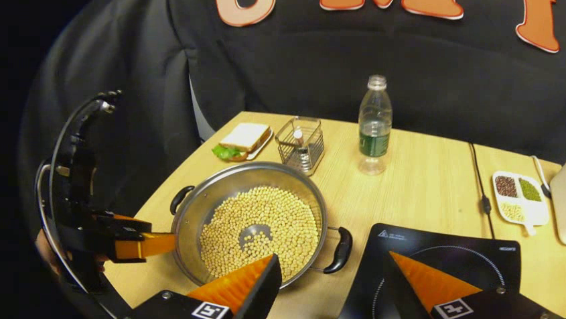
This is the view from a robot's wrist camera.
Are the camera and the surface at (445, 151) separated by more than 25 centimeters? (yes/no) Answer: Yes.
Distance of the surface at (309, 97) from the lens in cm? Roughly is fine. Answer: 70
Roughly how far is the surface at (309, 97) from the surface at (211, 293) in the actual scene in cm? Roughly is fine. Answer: 70
